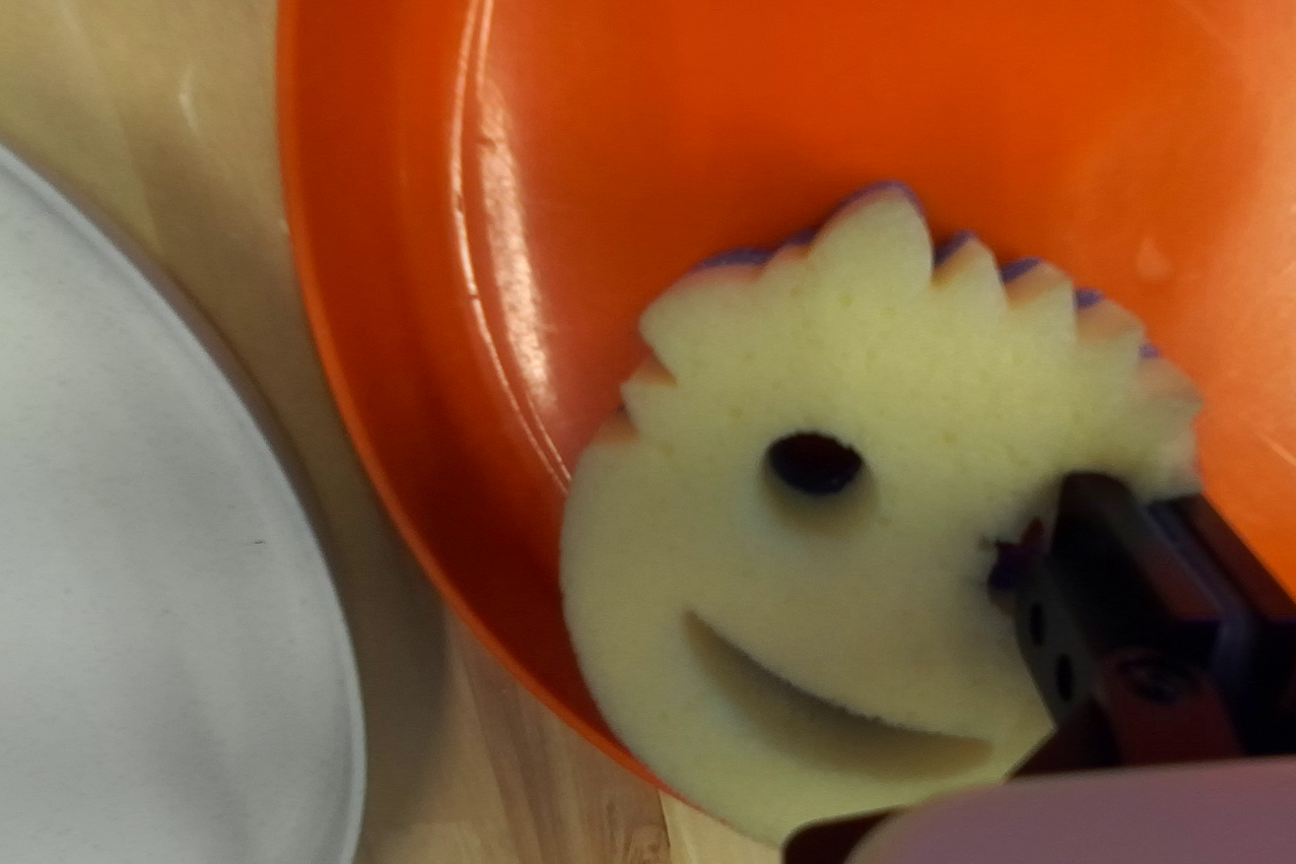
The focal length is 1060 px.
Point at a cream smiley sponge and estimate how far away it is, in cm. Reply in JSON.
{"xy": [871, 393], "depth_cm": 15.0}
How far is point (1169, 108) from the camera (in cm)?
16.4
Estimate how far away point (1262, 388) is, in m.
0.180
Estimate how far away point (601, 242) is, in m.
0.180
